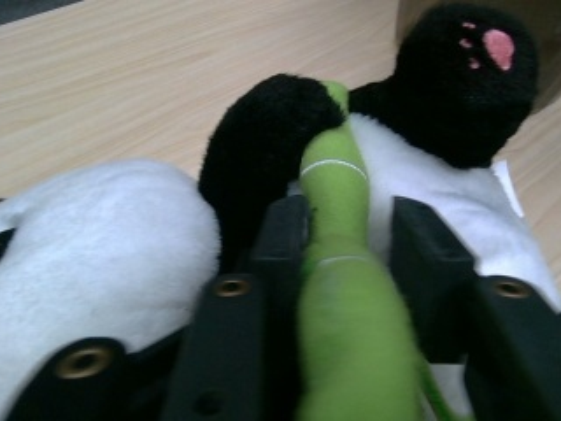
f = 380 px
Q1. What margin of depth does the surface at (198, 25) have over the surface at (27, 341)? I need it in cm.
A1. 22.4 cm

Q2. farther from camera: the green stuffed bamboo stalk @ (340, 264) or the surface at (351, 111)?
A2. the surface at (351, 111)

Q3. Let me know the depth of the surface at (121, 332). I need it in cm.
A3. 7.8 cm

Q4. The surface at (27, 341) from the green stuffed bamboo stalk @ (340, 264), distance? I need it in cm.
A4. 6.8 cm

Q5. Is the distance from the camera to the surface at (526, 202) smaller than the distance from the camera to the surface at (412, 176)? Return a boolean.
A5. false

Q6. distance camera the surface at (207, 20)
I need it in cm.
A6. 31.2 cm

